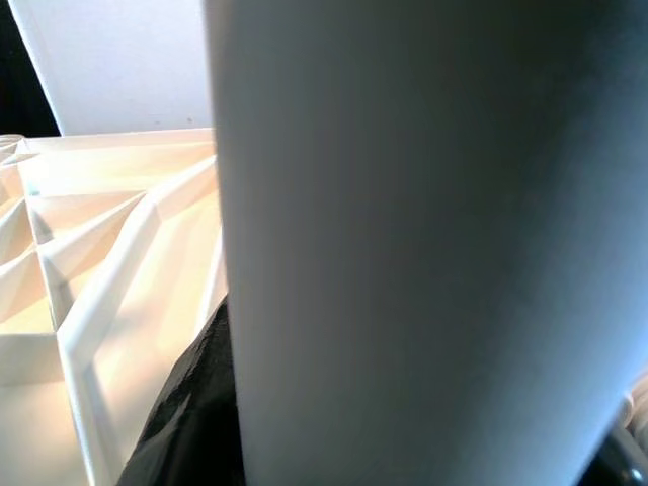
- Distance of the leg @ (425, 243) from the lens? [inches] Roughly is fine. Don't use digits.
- Two inches.
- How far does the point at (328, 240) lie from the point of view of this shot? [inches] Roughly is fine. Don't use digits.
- Two inches.
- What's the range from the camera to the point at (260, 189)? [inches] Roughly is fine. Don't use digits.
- Two inches.
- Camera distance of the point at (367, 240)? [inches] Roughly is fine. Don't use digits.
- Two inches.
